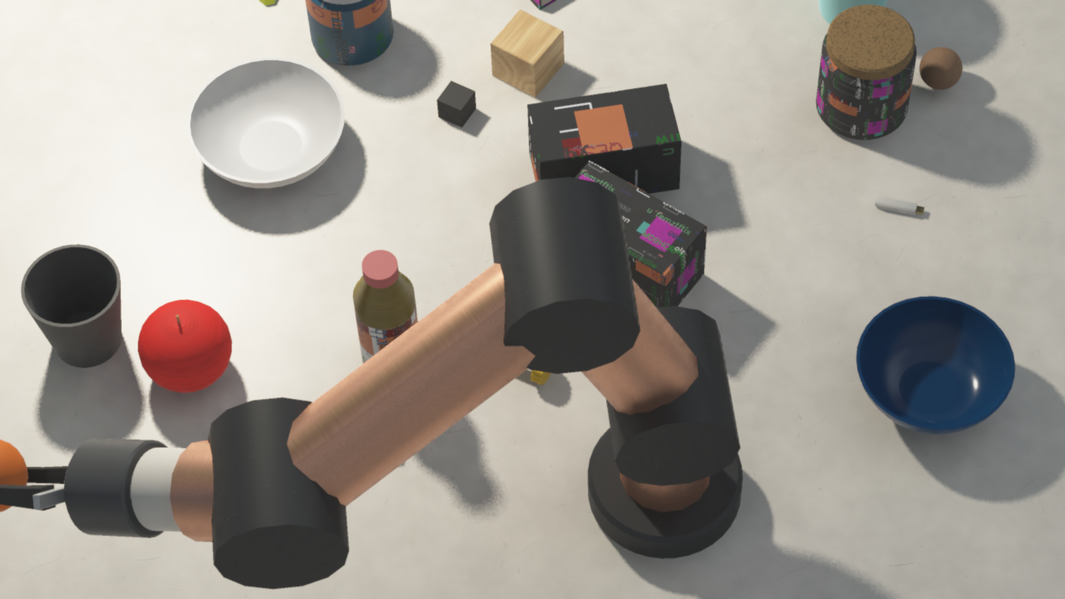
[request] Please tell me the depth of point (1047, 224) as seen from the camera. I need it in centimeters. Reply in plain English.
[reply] Roughly 226 centimetres from the viewpoint.
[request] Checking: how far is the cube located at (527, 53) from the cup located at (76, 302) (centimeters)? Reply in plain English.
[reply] Estimated: 47 centimetres.
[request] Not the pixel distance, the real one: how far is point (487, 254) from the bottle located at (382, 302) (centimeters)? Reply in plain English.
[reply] Approximately 19 centimetres.
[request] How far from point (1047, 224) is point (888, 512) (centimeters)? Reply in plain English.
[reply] Just about 34 centimetres.
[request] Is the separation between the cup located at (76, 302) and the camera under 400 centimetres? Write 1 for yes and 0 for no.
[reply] 1
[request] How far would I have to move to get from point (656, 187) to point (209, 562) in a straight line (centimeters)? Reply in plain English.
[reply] I get 53 centimetres.
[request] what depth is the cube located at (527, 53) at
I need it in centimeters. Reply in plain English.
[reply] The cube located at (527, 53) sits about 232 centimetres away.
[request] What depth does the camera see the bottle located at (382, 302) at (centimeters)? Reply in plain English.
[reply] Maybe 209 centimetres.
